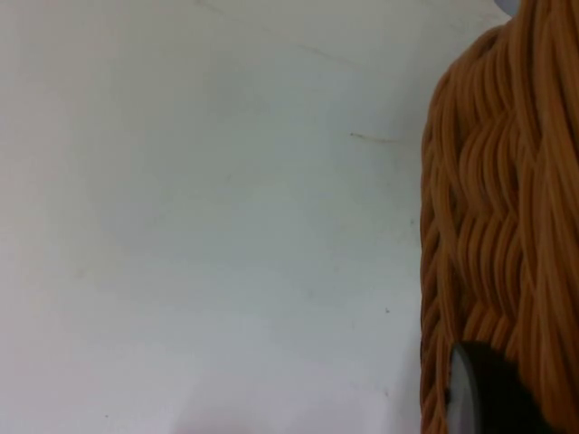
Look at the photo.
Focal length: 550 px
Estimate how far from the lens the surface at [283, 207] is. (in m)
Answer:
Maybe 0.383 meters.
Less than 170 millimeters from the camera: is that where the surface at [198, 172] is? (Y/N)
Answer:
N
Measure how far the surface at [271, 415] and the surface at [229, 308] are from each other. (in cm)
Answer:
Close to 7.7 centimeters.
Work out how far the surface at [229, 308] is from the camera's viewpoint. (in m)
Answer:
It's 0.362 meters away.
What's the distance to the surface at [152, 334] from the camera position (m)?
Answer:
The depth is 0.340 meters.
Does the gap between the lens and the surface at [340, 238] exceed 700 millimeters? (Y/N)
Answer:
N
